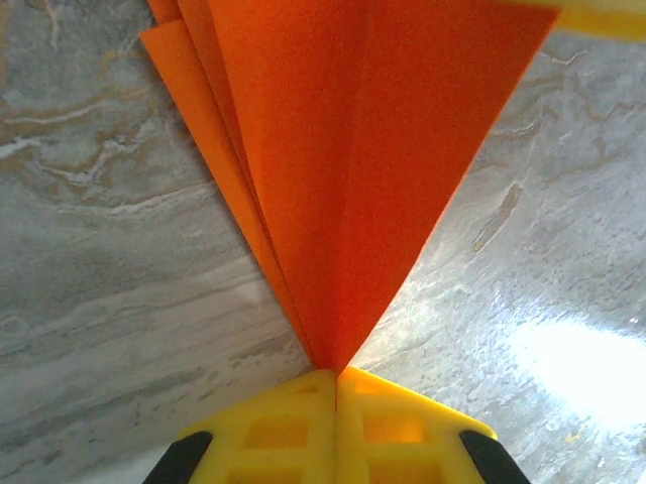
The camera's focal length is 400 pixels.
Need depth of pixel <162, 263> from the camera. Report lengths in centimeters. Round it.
7cm
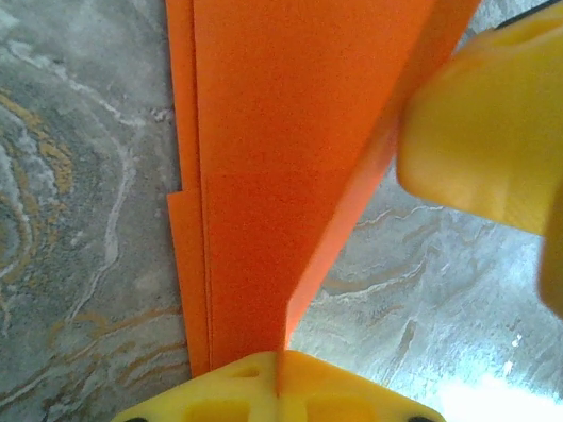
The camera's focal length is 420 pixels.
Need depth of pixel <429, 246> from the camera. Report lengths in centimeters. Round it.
14cm
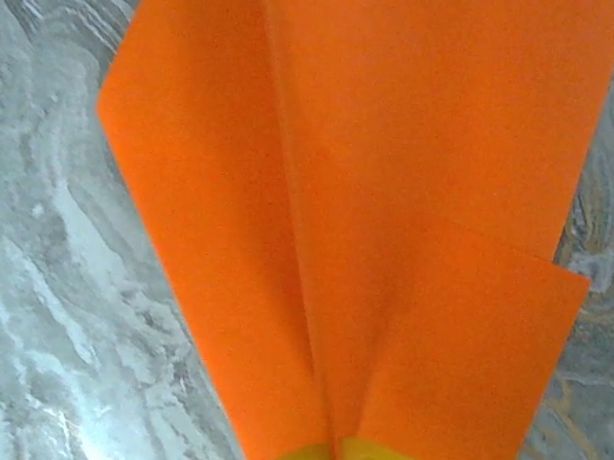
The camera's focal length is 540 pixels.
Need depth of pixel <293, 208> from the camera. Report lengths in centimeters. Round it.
11cm
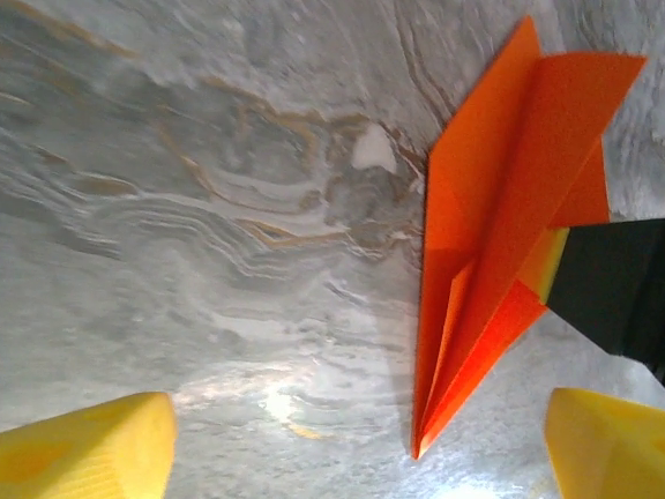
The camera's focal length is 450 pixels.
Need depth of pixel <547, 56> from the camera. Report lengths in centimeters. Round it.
22cm
